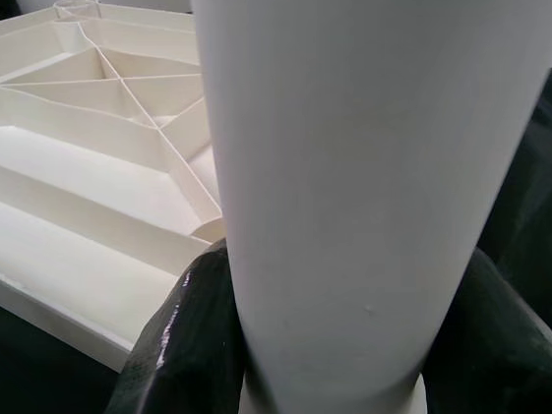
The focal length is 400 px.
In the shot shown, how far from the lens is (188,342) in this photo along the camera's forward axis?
0.056m

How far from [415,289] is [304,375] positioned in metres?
0.022

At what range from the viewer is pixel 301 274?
0.171ft

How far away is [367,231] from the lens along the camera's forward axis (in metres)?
0.049

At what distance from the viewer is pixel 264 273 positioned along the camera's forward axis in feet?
0.179

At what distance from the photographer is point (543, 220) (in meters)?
0.193

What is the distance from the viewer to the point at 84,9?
39.8 cm

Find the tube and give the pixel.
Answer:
(368, 170)

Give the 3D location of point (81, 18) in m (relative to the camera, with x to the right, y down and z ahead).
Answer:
(-0.194, -0.189, 0.399)

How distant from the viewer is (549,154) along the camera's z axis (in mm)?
235

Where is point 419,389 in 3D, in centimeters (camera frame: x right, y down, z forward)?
(2.6, 3.3, 7.1)

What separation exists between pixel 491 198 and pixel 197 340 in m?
0.045

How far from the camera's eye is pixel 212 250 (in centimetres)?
7.4
